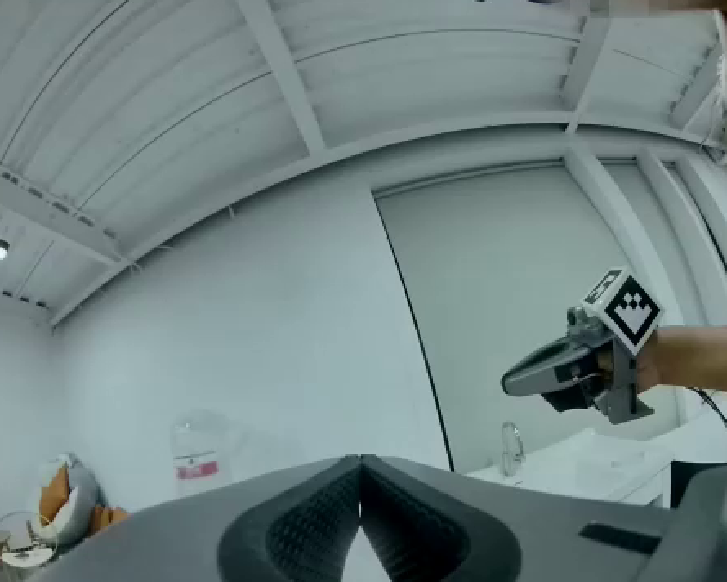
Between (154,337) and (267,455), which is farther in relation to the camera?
(154,337)

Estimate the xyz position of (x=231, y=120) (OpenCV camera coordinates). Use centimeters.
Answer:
(-78.4, -107.1, 128.5)

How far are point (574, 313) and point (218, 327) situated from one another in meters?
1.656

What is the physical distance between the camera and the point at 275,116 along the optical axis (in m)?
1.349

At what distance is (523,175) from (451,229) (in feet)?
2.574

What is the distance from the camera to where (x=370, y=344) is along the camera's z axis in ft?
3.931

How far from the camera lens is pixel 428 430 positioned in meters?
0.996

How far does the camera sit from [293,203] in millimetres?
1650

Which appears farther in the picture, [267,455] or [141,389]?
[141,389]

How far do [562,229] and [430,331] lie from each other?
117.1 cm

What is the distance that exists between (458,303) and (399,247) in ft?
1.638

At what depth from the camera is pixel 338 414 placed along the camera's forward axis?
1.091 m

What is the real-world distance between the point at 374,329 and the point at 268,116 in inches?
55.96

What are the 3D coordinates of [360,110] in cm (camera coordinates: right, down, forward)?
(-1.4, -110.9, 137.9)

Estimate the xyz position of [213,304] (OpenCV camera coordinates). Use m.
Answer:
(-0.988, 0.068, 1.476)

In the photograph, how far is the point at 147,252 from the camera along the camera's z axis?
5.640 ft

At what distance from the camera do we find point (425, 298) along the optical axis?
1410mm

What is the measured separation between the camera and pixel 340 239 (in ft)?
4.790

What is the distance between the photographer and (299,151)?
156.5 centimetres

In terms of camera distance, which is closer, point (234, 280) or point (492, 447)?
point (492, 447)

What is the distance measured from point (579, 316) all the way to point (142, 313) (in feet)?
8.139
